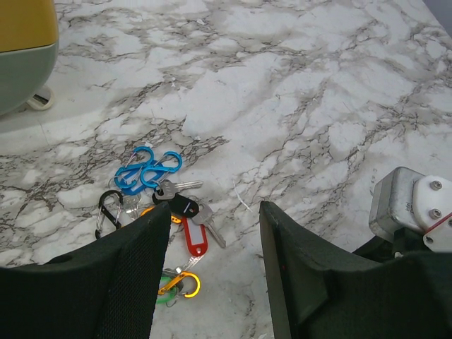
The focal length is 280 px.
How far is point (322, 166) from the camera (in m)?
0.352
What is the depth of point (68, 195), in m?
0.260
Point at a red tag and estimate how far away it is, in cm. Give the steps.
Pixel: (195, 232)
Edge pixels: (192, 221), (200, 255)
Size in the image = √((200 - 192)² + (255 - 221)²) = 35 px
Actual size ≈ 3.5 cm
Distance = focal length · actual size / size in the image = 280 · 3.5 / 35 = 28.0 cm
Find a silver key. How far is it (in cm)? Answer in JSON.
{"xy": [203, 218], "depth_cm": 28.3}
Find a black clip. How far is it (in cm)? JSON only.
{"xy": [102, 210], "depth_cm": 26.1}
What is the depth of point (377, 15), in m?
0.511
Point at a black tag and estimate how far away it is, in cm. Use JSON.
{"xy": [182, 206], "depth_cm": 27.6}
